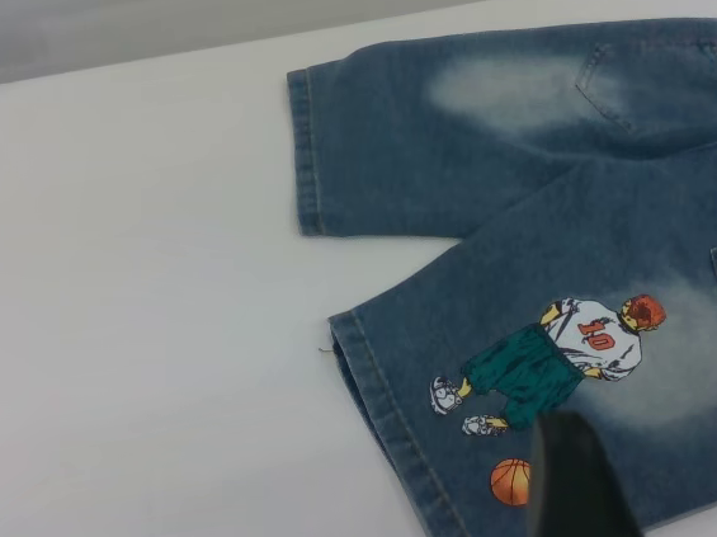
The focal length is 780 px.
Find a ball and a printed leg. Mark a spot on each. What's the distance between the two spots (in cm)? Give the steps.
Ball: at (509, 483), depth ≈ 44.6 cm
Printed leg: at (536, 400), depth ≈ 47.5 cm
Offset across the image ≈ 4.8 cm
Depth offset = 47.5 - 44.6 = 2.9 cm
Straight-line distance = sqrt(offset across the image^2 + depth offset^2) = sqrt(4.8^2 + 2.9^2) = 5.6 cm
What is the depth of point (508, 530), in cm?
42.8
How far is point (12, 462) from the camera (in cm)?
46.9
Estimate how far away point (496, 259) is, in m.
0.540
